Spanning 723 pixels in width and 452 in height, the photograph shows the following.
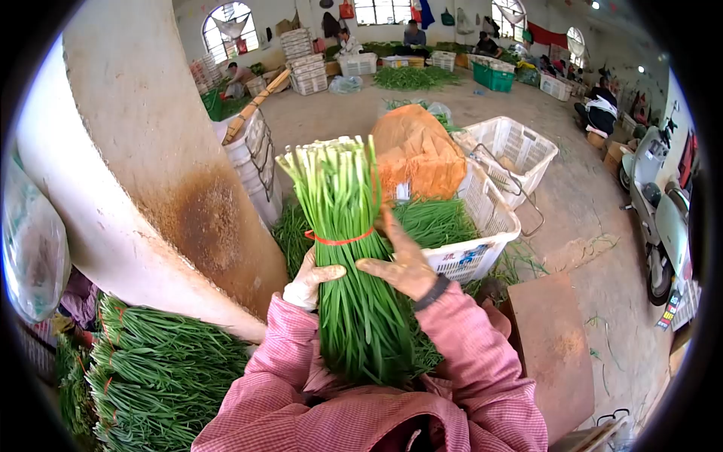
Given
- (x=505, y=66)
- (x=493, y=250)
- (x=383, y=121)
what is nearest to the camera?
(x=493, y=250)

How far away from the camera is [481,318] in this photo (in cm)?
26.7

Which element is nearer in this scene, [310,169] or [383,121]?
[310,169]

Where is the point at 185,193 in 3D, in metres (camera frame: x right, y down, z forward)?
(-0.353, -0.074, 0.383)

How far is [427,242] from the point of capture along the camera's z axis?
2.909 ft

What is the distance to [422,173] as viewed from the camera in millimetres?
945

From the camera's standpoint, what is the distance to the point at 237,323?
2.011 ft

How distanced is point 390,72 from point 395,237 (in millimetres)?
3254

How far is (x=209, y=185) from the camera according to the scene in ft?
1.598

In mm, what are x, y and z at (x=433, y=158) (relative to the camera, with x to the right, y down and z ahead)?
(331, -293, 902)

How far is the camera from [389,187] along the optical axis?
99.2 cm

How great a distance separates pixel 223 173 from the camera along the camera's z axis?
56.6 centimetres

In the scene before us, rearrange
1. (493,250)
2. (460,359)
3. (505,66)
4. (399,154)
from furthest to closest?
(505,66) > (399,154) > (493,250) > (460,359)

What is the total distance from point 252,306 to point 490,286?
0.944 m

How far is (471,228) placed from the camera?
37.10 inches

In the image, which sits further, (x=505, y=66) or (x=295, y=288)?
(x=505, y=66)

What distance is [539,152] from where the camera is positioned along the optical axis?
1107 mm

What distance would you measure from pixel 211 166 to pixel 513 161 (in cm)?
181.8

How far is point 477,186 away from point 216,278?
100.6 cm

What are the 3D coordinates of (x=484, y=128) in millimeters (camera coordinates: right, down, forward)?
(803, -621, 1173)

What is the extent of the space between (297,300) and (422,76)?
10.698ft

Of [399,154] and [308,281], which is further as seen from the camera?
[399,154]

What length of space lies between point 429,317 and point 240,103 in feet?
14.422
